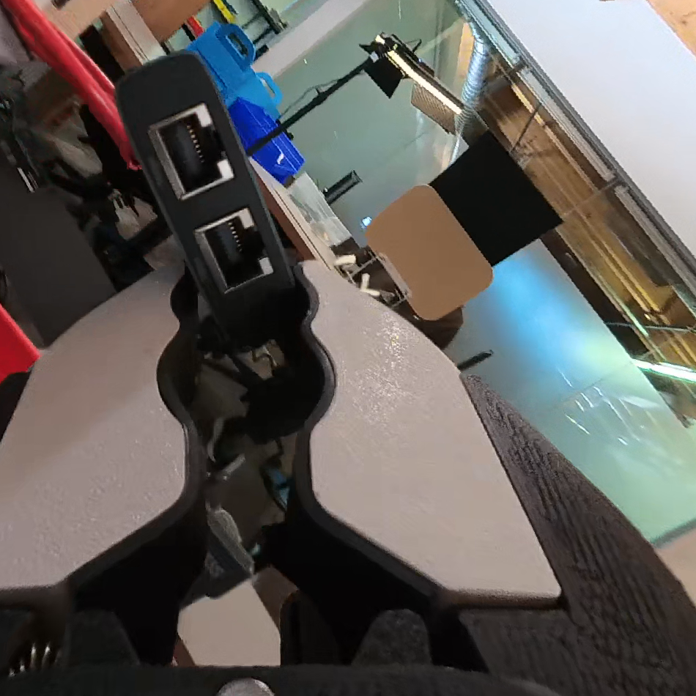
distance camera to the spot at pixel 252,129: 2.1 metres.
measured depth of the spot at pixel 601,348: 3.8 metres.
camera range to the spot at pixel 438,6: 3.9 metres.
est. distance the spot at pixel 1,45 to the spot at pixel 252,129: 2.0 metres.
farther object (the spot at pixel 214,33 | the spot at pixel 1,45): The spot at pixel 214,33.
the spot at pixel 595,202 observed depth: 3.9 metres.
